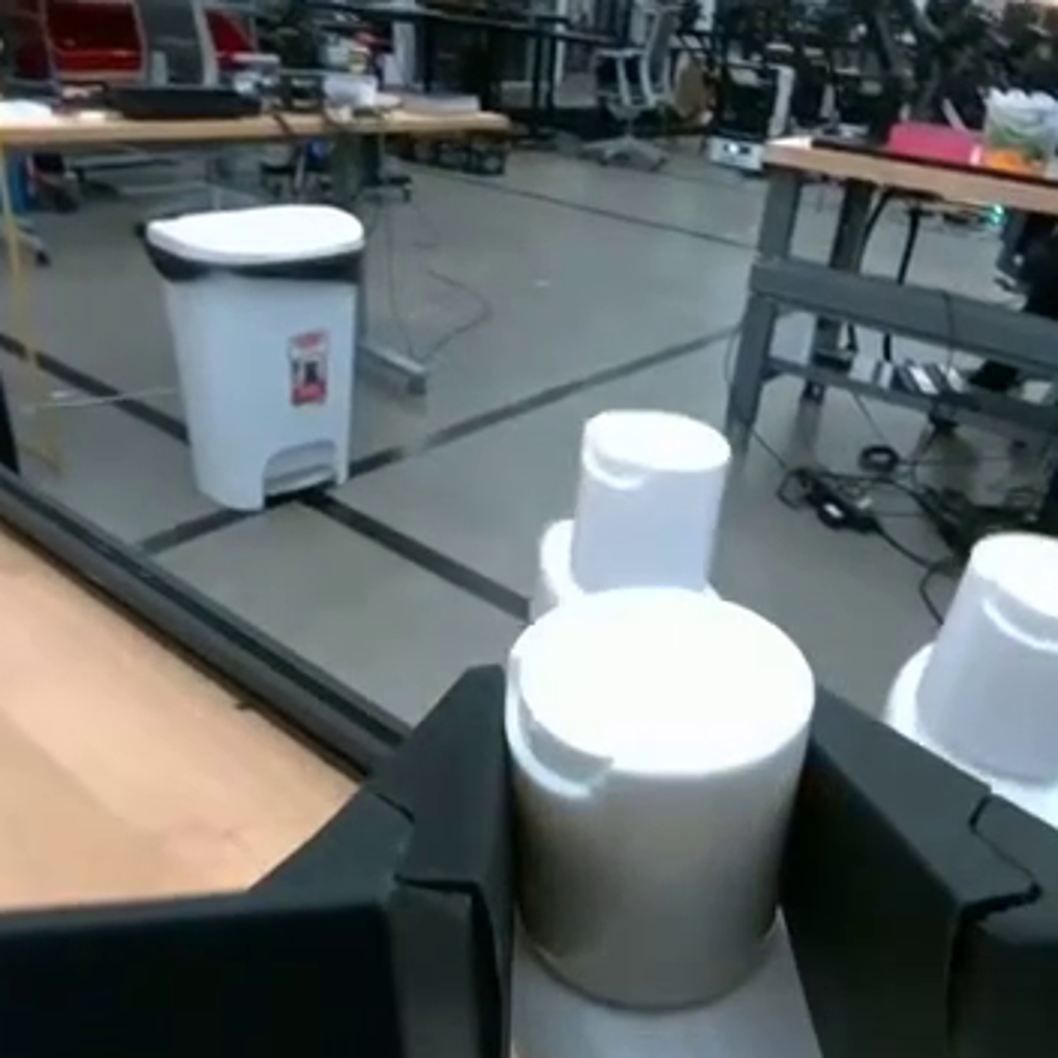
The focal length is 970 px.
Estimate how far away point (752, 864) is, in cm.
8.1
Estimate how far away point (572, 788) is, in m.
0.077
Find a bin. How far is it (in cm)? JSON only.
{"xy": [253, 266], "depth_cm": 189.2}
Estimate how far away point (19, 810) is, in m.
0.321
